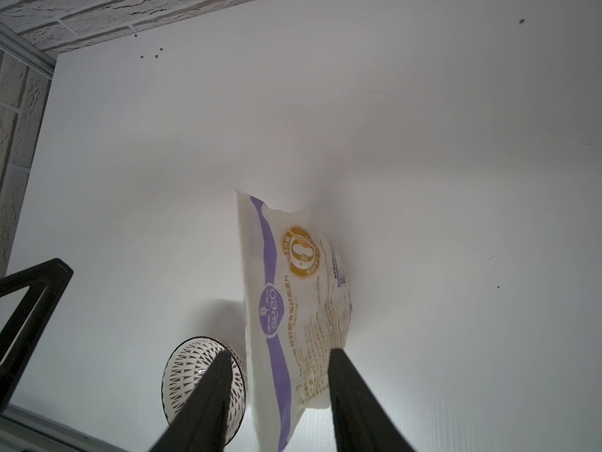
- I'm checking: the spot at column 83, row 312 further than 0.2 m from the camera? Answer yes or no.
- Yes
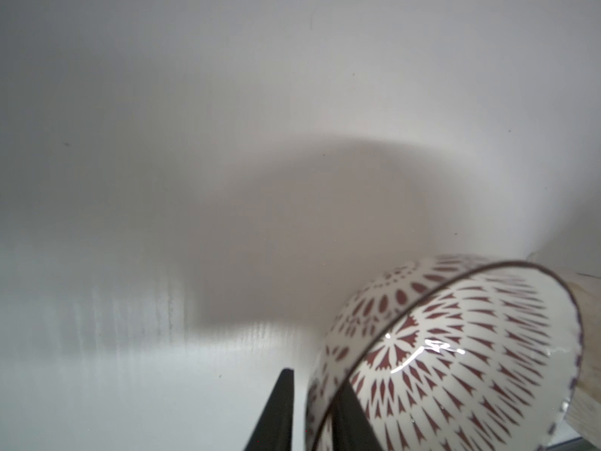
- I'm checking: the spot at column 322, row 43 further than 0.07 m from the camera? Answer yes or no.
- Yes
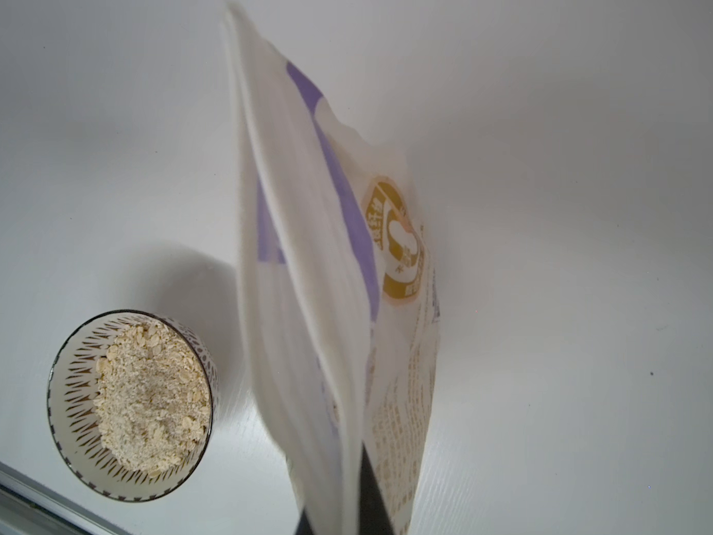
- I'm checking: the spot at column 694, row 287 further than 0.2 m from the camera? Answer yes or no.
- Yes
